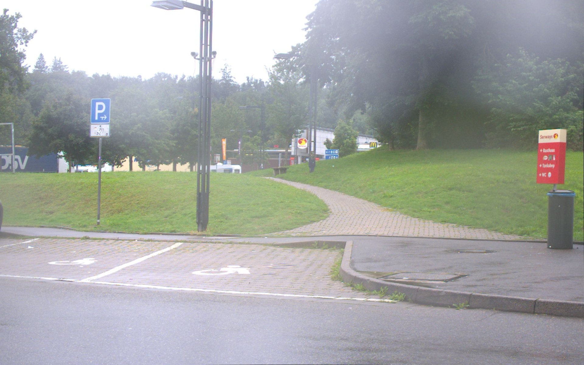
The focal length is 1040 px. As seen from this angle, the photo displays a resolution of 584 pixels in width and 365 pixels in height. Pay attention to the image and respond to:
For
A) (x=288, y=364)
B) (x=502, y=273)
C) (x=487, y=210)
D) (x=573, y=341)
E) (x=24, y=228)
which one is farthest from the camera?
(x=487, y=210)

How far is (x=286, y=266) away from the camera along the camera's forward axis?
1659 cm

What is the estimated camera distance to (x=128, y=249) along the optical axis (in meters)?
19.9

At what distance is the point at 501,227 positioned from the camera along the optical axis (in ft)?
71.0

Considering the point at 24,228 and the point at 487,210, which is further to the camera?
the point at 487,210

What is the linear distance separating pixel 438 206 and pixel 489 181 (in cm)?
363

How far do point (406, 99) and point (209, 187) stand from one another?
18671 mm

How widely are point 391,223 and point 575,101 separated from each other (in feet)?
63.0

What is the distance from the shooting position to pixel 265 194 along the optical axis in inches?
1081

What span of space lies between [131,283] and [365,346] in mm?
6224

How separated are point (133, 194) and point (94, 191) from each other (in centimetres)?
164

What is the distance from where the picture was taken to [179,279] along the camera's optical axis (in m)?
14.9

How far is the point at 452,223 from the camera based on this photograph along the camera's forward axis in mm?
22988

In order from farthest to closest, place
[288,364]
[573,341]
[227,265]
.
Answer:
1. [227,265]
2. [573,341]
3. [288,364]

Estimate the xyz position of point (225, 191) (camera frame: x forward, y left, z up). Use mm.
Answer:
(28066, 1739, -339)

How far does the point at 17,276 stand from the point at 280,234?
25.4 feet

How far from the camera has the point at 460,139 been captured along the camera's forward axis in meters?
50.8

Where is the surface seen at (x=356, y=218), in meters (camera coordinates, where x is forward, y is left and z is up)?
(24.59, -1.56, -0.93)

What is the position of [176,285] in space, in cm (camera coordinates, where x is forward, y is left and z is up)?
(1434, 156, -146)

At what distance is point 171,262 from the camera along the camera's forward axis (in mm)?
17264

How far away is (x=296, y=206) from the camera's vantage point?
85.1 ft

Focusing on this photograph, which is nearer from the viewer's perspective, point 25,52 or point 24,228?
point 24,228

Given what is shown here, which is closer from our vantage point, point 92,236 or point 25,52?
point 92,236
